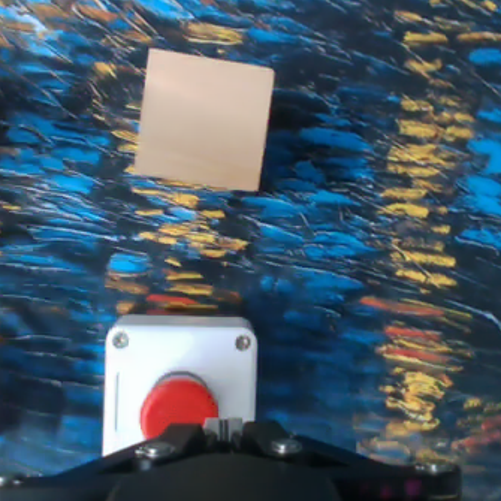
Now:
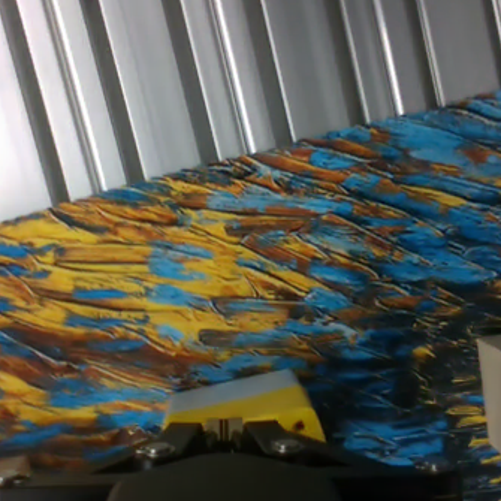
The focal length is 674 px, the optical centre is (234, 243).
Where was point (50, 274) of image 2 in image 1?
out of view
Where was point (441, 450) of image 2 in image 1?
[96, 166]
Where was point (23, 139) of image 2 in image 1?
out of view
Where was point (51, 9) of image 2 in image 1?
out of view
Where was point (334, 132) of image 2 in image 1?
out of view
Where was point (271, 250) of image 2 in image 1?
out of view
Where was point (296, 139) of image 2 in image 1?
out of view
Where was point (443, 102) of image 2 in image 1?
out of view
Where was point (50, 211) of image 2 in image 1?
out of view
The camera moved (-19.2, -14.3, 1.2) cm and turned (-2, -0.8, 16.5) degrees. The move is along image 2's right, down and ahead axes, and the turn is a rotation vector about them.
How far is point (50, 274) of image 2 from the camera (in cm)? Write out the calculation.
Match in image 1: out of view, so can't triangulate
Depth ≈ 34.8 cm
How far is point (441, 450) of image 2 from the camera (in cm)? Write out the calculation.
Match in image 1: (96, 166)
Lens distortion: small
Corrected for the turn = (96, 166) rotated by (2, 0.8, -16.5) degrees = (86, 184)
Shift in x = 86 − 441 = -355 px
Pixels from centre = 86 − 234 = -148 px
Depth = (focal length × move right − pixels from centre × move ahead) ÷ shift = (674 × (-19.2) − (-148) × 1.2) ÷ (-355) = (-12940.8 − (-177.6)) ÷ (-355) = -12763.2 ÷ (-355) = 36.0 cm
